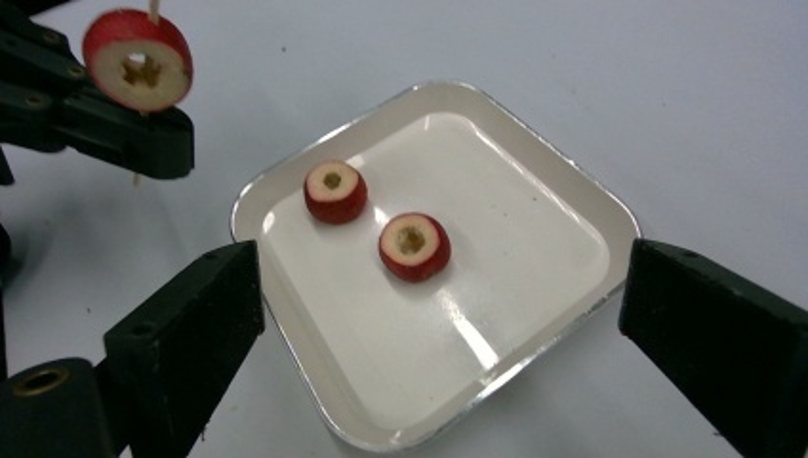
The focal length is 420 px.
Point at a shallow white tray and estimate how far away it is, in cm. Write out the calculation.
Position in the image: (408, 348)
Edges: (285, 341), (576, 168)
Size in the image = √((576 − 285)² + (341 − 168)²) = 339 px
Physical size ≈ 15.0 cm
Depth = focal length × physical size ÷ size in the image = 420 × 15.0 ÷ 339 = 18.6 cm
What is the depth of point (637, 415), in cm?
15.2
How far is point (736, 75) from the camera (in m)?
0.231
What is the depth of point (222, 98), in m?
0.285
